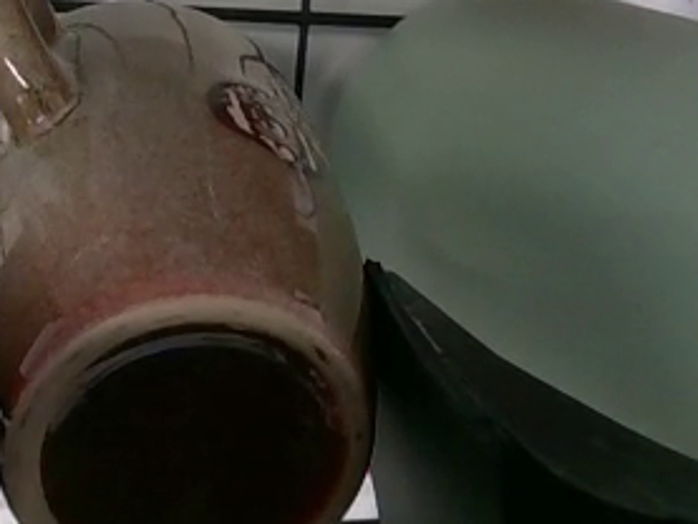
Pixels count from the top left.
[request] From this vantage point, how far off is the surface at column 621, row 512? Tell me briefly.
[reply] Approximately 6.4 centimetres.
[request] From this vantage point, how far off is the surface at column 686, row 391? Tell me briefly.
[reply] Approximately 13.3 centimetres.
[request] From this vantage point, how far off is the surface at column 76, row 326? Tell me briefly.
[reply] Approximately 10.4 centimetres.
[request] From this vantage point, how far off is the surface at column 626, row 414? Tell me briefly.
[reply] Approximately 14.3 centimetres.
[request] From this vantage point, how far off is the surface at column 273, row 311? Tell me briefly.
[reply] Approximately 10.9 centimetres.
[request] From this vantage point, how far off is the surface at column 104, row 386? Tell me briefly.
[reply] Approximately 10.6 centimetres.
[request] what depth is the surface at column 283, row 11 at
Tell me briefly.
[reply] Estimated at 23.1 centimetres.
[request] how far away is the surface at column 621, row 512 from the surface at column 76, row 326
Tell me briefly.
[reply] The distance is about 6.1 centimetres.
